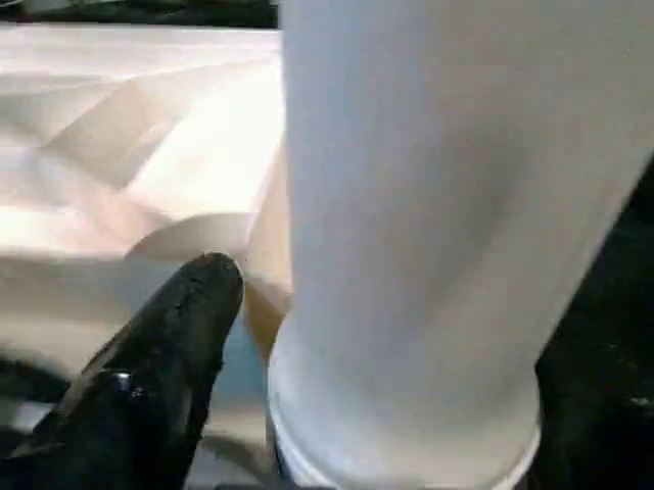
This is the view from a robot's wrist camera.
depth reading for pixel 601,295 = 21.5 cm.
